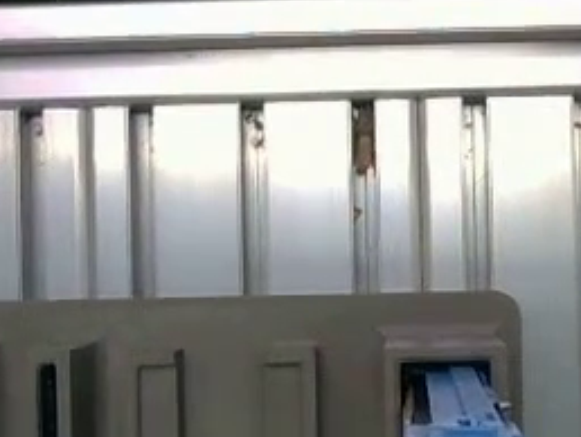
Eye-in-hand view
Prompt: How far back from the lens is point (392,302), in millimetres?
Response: 310 millimetres.

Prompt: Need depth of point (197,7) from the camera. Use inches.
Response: 13.0 inches.

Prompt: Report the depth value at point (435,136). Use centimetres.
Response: 31.7 centimetres.

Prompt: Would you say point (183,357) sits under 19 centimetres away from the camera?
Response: No.

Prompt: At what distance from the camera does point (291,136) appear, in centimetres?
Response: 32.4 centimetres.

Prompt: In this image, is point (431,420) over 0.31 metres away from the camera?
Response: No.

